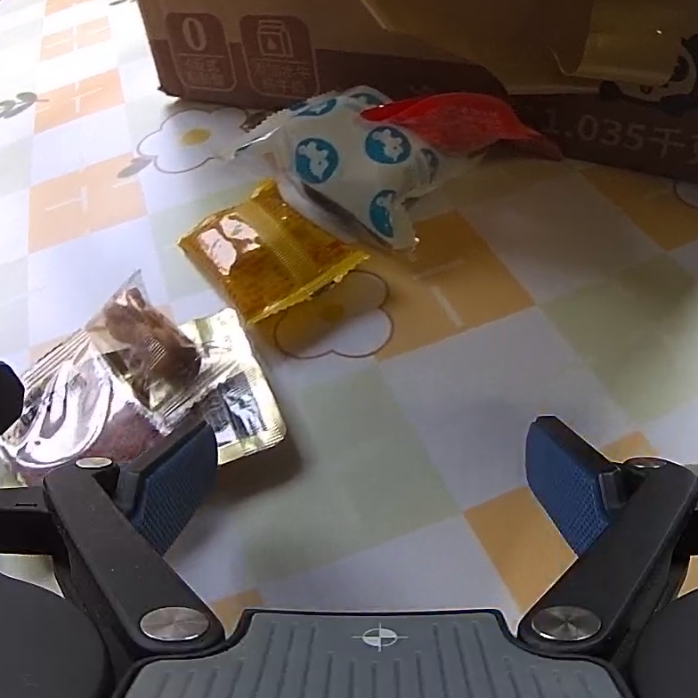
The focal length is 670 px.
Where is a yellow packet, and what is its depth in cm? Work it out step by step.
Pixel: (261, 251)
Endpoints: (223, 290), (307, 219)
Size in the image = sqrt((307 - 223)**2 + (290 - 219)**2) = 110 px
Physical size ~ 3.7 cm
Distance = focal length * physical size / size in the image = 670 * 3.7 / 110 = 22.5 cm
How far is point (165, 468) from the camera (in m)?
0.103
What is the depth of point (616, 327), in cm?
19.7
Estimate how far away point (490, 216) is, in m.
0.240
